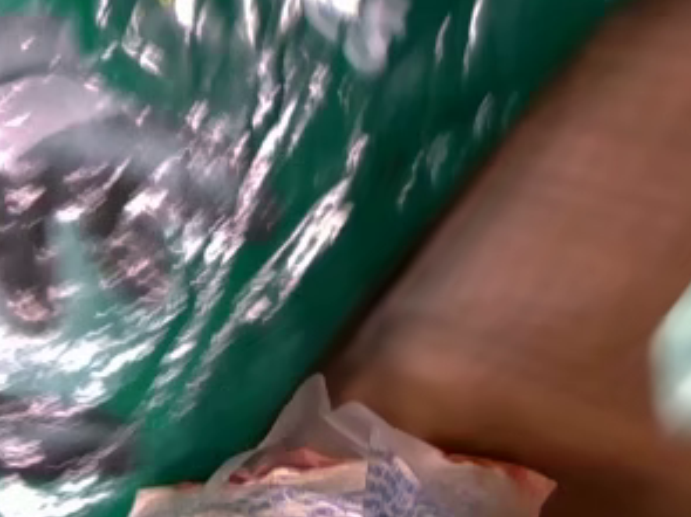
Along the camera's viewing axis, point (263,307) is 10.2 cm out.
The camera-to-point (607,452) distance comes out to 9.2 cm.
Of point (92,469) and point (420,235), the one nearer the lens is point (420,235).
